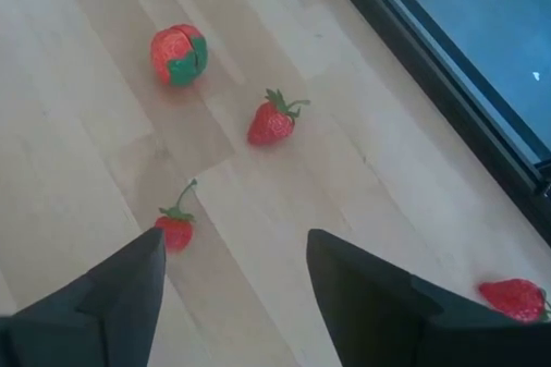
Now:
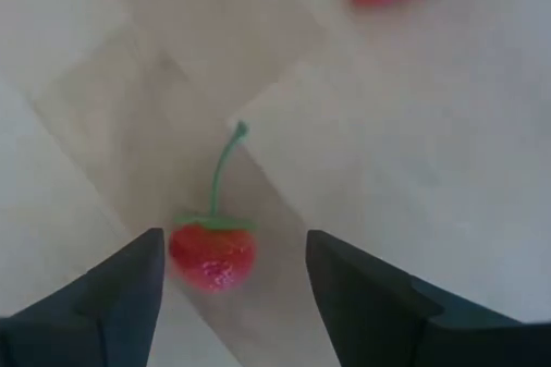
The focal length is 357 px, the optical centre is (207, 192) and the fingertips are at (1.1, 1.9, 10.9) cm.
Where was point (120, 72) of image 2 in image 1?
[145, 151]
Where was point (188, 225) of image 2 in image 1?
[162, 216]
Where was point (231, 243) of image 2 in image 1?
[181, 227]
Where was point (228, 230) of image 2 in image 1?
[180, 219]
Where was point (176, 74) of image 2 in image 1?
[169, 156]
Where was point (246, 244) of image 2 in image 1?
[188, 229]
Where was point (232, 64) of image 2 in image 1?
[195, 156]
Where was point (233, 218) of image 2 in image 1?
[183, 212]
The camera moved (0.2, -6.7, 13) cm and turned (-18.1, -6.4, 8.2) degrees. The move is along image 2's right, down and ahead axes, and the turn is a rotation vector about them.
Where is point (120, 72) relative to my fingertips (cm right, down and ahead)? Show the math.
Same point in image 1: (145, 151)
Lens distortion: small
Corrected for the turn = (145, 151) rotated by (18.1, 6.4, -8.2) degrees = (168, 38)
Parallax in x = 168 - 120 = 48 px
Pixels from centre = 168 - 207 = -39 px
Depth = (focal length × move right - pixels from centre × move ahead) / parallax = (357 × 0.2 - (-39) × 13) / 48 = (71.4 - (-507)) / 48 = 578.4 / 48 = 12.0 cm
Right of the camera = (x - centre x) × depth / focal length = (120 - 207) × 12.0 / 357 = -2.9 cm
Down from the camera = (y - centre y) × depth / focal length = (72 - 192) × 12.0 / 357 = -4.0 cm
From the fingertips = (right, down, depth) - fingertips = (-2.9, -4.0, 12.0) - (1.1, 1.9, 10.9) = (-4.0, -5.9, 1.1) cm
If I closed now, would that point be between the fingertips? no
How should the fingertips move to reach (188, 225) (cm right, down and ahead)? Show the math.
Same point in image 1: (162, 216)
Lens distortion: small
Corrected for the turn = (162, 216) rotated by (18.1, 6.4, -8.2) degrees = (197, 105)
Parallax in y = 105 - 225 = -120 px
Pixels from centre = 105 - 192 = -87 px
Depth = (focal length × move down - pixels from centre × move ahead) / parallax = (357 × (-6.7) - (-87) × 13) / (-120) = (-2391.9 - (-1131)) / (-120) = -1260.9 / (-120) = 10.5 cm
Right of the camera = (x - centre x) × depth / focal length = (188 - 207) × 10.5 / 357 = -0.6 cm
Down from the camera = (y - centre y) × depth / focal length = (225 - 192) × 10.5 / 357 = 1.0 cm
From the fingertips = (right, down, depth) - fingertips = (-0.6, 1.0, 10.5) - (1.1, 1.9, 10.9) = (-1.7, -0.9, -0.4) cm
If I closed now, would that point be between the fingertips? yes
